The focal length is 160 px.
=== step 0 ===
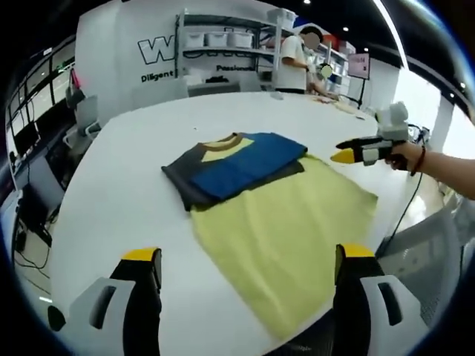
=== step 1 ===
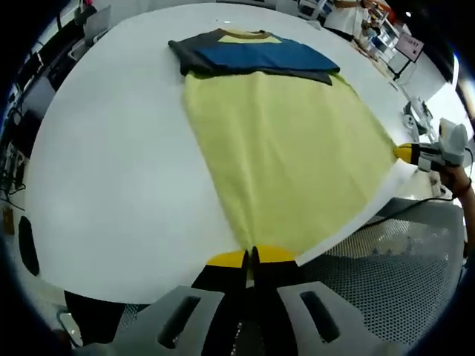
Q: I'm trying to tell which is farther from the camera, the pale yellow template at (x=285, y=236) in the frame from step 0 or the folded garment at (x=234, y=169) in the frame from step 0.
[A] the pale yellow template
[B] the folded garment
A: B
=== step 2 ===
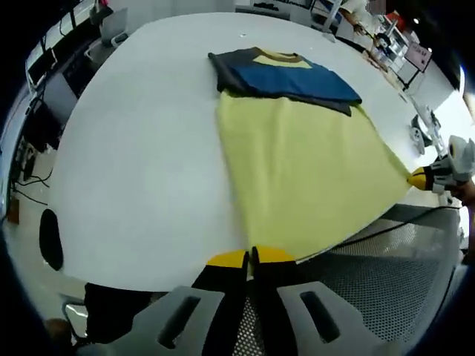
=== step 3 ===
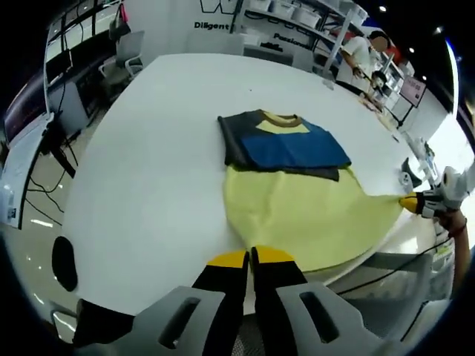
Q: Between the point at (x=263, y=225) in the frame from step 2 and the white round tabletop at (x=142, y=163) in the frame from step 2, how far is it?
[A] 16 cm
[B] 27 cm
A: A
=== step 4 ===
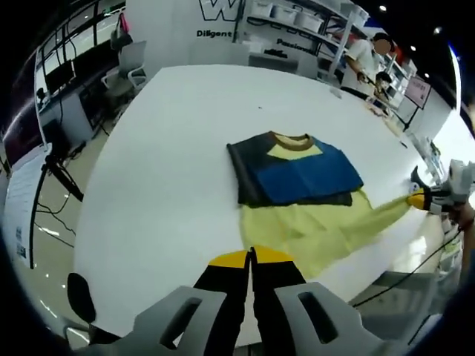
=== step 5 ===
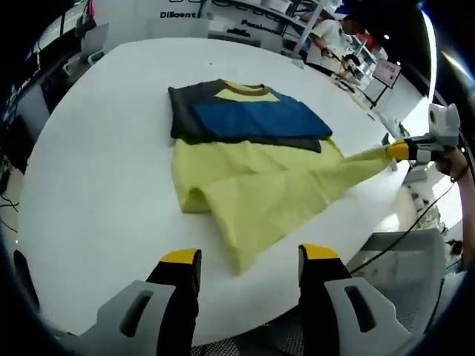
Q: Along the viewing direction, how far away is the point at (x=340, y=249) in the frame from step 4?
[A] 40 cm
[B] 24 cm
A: B
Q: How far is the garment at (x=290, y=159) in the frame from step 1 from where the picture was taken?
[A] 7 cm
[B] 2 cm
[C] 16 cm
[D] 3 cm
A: C
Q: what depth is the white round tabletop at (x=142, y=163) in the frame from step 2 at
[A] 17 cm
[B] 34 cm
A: A
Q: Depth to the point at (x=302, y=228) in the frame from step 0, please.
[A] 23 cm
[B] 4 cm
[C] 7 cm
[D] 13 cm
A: A
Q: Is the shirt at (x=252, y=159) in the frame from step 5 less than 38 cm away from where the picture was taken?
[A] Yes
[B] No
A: A
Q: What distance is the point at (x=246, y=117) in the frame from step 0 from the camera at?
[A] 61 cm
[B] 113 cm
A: A
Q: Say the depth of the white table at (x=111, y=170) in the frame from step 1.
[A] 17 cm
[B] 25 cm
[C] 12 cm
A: C
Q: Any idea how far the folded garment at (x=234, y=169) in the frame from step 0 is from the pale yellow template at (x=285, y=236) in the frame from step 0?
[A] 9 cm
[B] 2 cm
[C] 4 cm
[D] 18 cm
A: D
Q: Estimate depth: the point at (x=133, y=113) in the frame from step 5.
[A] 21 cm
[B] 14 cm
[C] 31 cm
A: A
